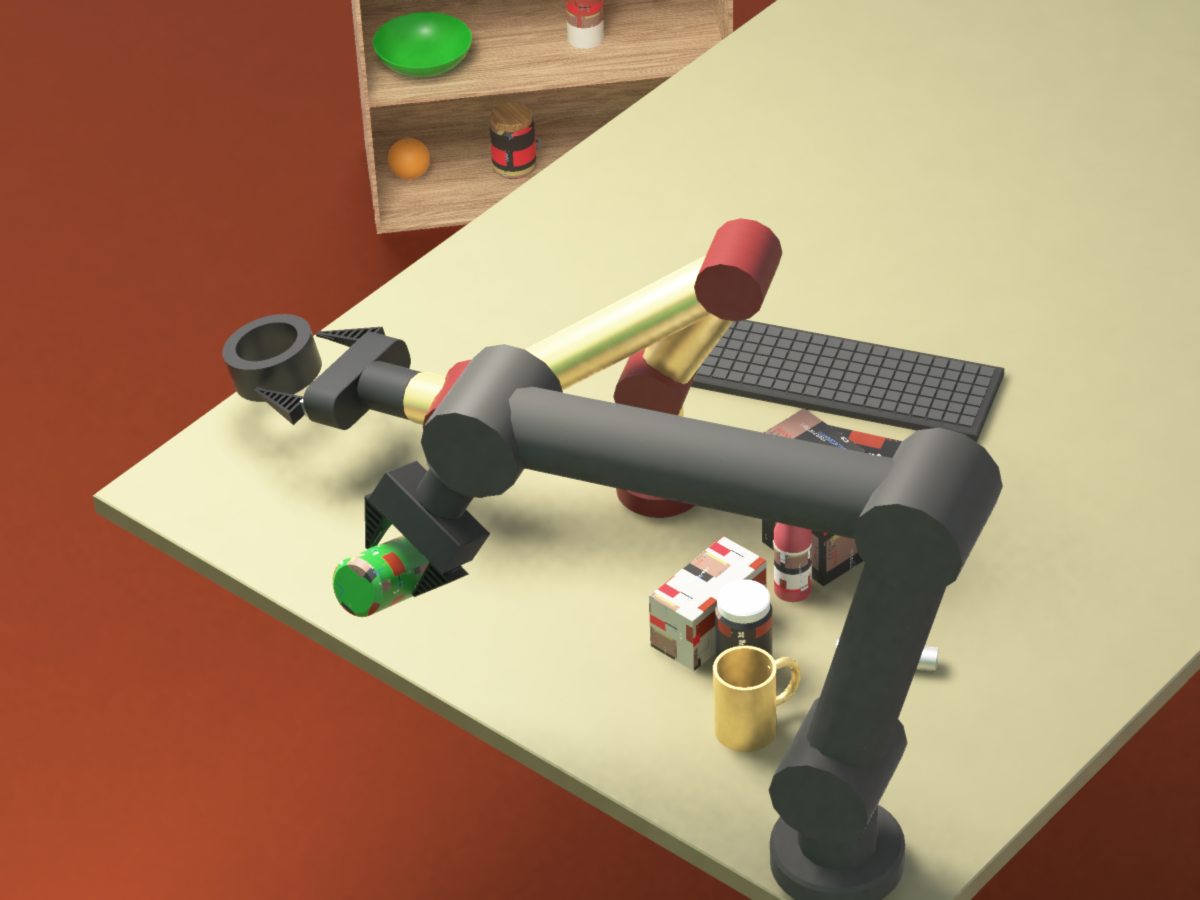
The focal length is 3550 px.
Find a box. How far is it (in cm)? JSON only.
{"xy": [697, 601], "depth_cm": 387.4}
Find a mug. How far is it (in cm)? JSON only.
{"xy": [749, 697], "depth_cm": 375.2}
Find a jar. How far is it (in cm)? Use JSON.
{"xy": [744, 617], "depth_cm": 381.9}
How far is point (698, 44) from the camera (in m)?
5.832
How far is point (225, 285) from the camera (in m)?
5.815
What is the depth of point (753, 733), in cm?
378.9
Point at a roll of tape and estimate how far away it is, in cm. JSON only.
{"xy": [265, 344], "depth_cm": 421.9}
